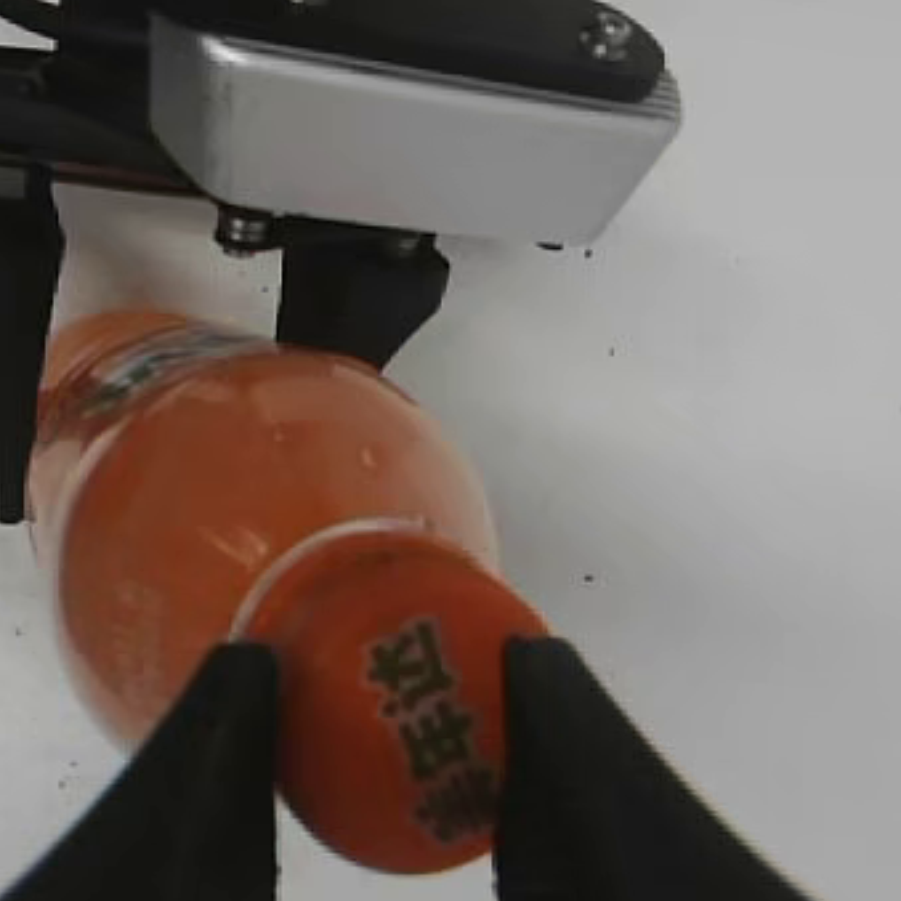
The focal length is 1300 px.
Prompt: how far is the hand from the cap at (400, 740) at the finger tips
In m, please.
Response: 0.005 m

